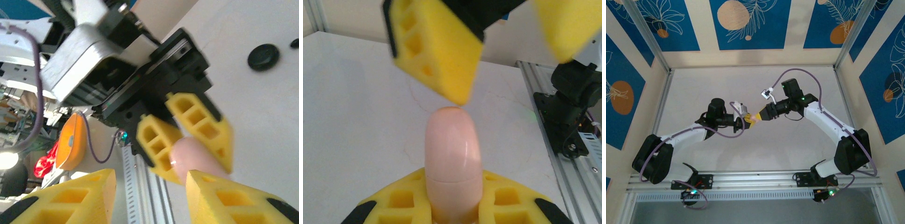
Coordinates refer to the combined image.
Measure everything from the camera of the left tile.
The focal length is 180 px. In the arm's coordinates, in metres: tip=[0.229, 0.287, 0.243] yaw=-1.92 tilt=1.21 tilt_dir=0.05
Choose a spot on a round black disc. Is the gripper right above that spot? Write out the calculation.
Round black disc: at (263, 56)
Spot straight below the gripper: (283, 209)
Offset right in the picture ≈ 0.055 m (measured in the arm's xy plane; from this camera angle, the point appears left of the landing spot)
Offset up in the picture ≈ 0.222 m
Picture right, in the arm's axes = (cos(yaw), sin(yaw)) = (cos(-1.92), sin(-1.92)) = (-0.342, -0.940)
Picture up, in the arm's axes = (-sin(yaw), cos(yaw)) = (0.940, -0.342)
Move = offset right · picture right + offset up · picture up = 0.055 · (-0.342, -0.940) + 0.222 · (0.940, -0.342) = (0.190, -0.128) m
New position = tip + move = (0.229, 0.287) + (0.190, -0.128) = (0.419, 0.159) m
Distance to move = √(0.190² + (-0.128)²) = 0.229 m
Lined up (within 0.02 m)? 0.229 ≥ 0.02, so no
